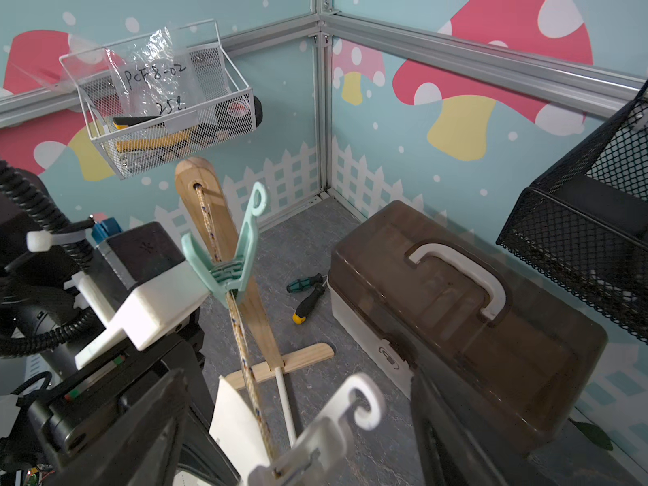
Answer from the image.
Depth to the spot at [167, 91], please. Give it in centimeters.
41.5 cm.
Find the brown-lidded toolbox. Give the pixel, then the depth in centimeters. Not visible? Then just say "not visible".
[459, 303], 38.4 cm
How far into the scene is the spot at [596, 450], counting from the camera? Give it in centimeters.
47.9 cm.
